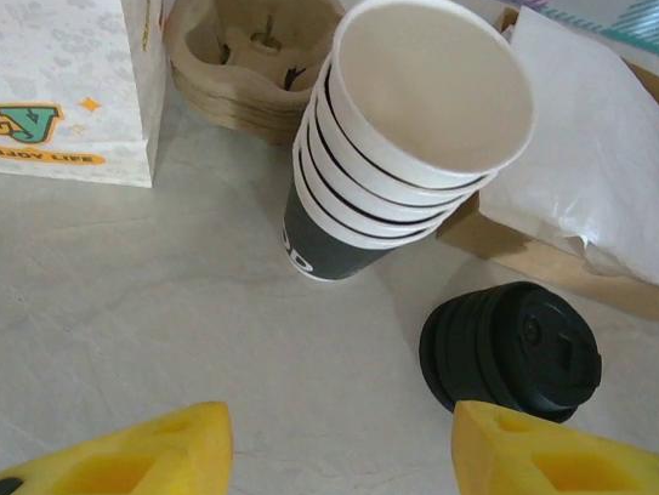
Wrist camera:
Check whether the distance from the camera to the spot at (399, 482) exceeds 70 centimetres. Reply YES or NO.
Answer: NO
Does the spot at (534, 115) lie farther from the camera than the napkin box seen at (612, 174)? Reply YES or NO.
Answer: NO
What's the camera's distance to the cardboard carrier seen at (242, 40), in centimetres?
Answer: 33.6
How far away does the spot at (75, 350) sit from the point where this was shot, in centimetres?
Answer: 27.8
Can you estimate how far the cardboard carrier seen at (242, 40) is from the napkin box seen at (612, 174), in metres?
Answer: 0.304
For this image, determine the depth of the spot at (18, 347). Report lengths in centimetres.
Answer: 27.1
